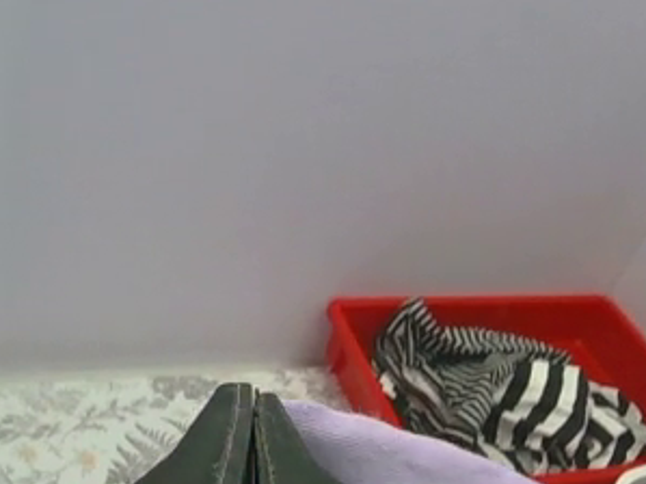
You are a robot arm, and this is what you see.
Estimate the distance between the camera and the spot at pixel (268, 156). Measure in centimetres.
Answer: 86.2 cm
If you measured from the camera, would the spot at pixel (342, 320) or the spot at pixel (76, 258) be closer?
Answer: the spot at pixel (76, 258)
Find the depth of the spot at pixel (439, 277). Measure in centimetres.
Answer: 106.2 cm
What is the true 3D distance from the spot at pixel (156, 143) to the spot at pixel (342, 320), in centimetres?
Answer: 31.7 cm
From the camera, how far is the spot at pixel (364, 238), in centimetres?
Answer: 97.8 cm
